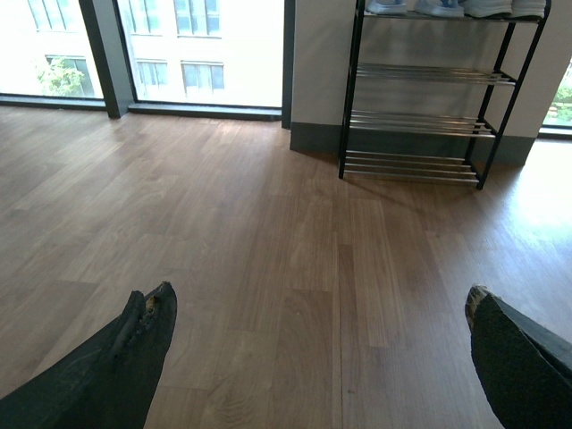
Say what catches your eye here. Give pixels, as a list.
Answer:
- small green tree (58, 76)

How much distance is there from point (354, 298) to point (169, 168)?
0.901m

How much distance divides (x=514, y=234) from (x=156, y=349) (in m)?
1.088

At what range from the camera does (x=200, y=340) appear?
67.5cm

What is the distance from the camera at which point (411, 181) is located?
1229 millimetres

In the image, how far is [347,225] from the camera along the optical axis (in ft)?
3.289

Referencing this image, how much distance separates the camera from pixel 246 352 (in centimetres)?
65.4

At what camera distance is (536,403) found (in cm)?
7.4

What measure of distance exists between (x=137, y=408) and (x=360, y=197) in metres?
1.095

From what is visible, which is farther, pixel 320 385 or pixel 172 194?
pixel 172 194

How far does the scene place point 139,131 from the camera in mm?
1711

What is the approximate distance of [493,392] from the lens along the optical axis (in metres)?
0.087

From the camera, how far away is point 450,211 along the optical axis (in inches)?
41.67

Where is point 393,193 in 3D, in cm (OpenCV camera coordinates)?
(35.2, -8.5, 116.1)

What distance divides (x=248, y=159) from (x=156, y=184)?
366 mm

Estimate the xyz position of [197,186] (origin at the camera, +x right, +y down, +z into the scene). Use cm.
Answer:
(-30.3, -11.4, 122.0)

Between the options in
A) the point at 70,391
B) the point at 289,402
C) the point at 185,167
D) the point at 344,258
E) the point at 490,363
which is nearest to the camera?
the point at 70,391

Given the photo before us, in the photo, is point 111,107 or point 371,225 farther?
point 111,107
